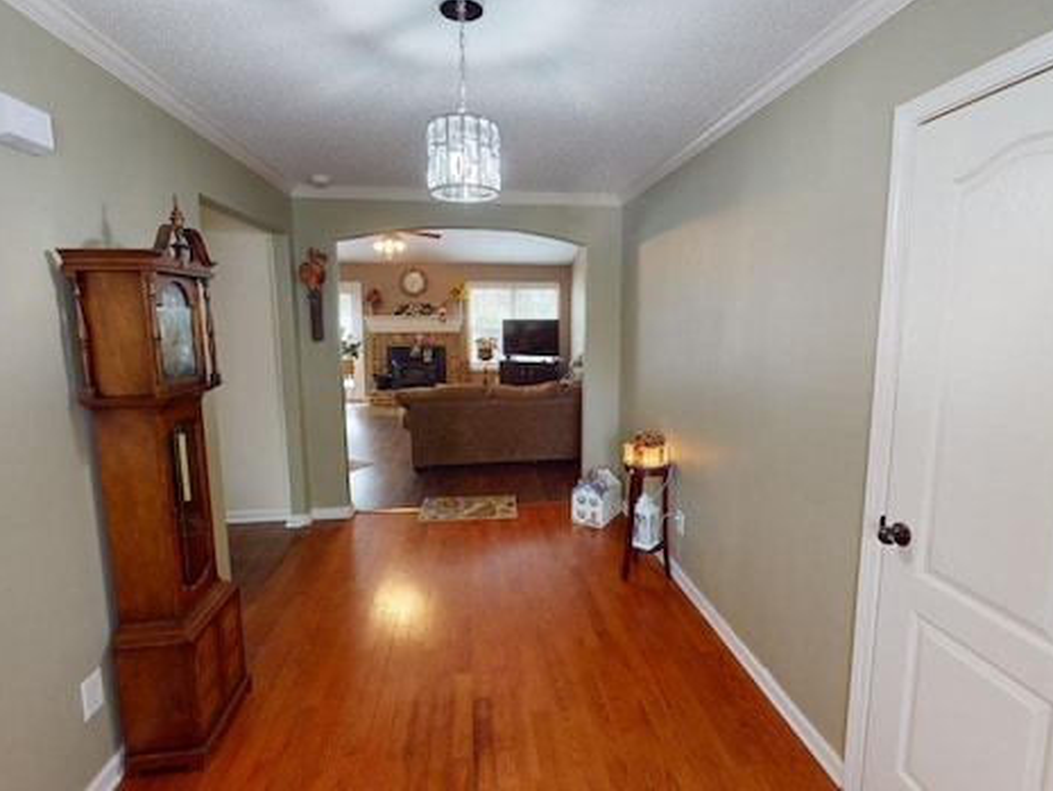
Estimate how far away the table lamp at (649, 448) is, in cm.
318.2
